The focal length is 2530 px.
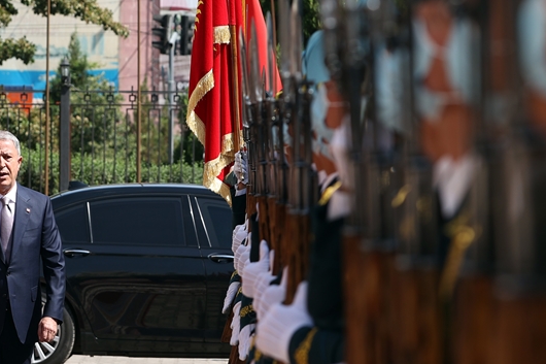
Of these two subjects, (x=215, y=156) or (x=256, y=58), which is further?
(x=215, y=156)

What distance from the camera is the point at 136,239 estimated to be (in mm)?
19556

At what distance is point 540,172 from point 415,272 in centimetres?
68

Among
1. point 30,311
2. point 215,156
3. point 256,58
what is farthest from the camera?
point 215,156

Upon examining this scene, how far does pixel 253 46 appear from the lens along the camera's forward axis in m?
8.13

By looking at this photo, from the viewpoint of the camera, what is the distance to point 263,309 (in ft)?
19.5

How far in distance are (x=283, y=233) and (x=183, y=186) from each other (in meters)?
13.7

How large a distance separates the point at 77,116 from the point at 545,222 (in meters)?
34.5

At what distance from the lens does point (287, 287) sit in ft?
18.8

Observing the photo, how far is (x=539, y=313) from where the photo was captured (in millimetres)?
2418

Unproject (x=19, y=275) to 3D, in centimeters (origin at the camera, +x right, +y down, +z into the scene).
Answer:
(-121, 45, 1204)

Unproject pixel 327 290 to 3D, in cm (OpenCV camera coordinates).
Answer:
(10, 20, 474)

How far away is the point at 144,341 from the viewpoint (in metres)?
19.3

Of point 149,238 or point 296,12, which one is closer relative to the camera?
point 296,12

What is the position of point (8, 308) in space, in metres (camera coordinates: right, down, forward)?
(-1.25, 0.60, 11.91)

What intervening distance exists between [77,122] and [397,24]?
36337 millimetres

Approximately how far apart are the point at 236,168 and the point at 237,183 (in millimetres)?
373

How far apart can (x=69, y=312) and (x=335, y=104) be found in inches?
562

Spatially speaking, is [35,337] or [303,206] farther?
[35,337]

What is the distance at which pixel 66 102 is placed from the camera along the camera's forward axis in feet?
104

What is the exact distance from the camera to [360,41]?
13.0ft

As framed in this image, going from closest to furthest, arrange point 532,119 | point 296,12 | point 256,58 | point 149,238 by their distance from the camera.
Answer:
1. point 532,119
2. point 296,12
3. point 256,58
4. point 149,238

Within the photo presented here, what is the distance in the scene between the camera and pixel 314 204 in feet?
18.1
